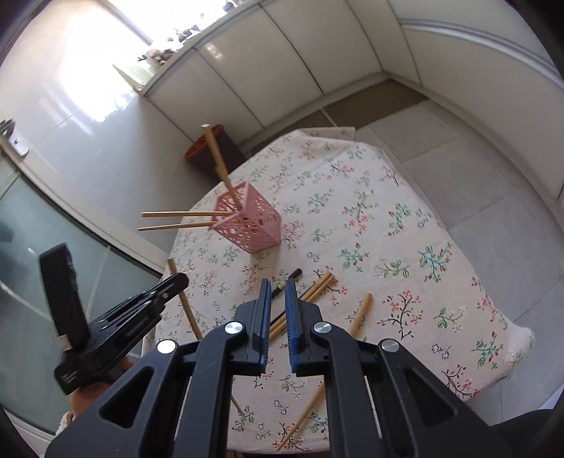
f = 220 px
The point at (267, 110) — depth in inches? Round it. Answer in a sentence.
From where the picture was taken, the point at (267, 110) is about 43 inches away.
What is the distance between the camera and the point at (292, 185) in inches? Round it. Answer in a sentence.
Along the camera's viewing axis, the point at (292, 185) is 17 inches out.
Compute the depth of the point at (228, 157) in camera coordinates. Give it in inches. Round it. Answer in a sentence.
Along the camera's viewing axis, the point at (228, 157) is 42 inches out.
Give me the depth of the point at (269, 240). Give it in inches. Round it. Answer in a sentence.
The point at (269, 240) lies at roughly 14 inches from the camera.
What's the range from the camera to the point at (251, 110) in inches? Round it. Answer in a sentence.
From the lens, the point at (251, 110) is about 43 inches away.
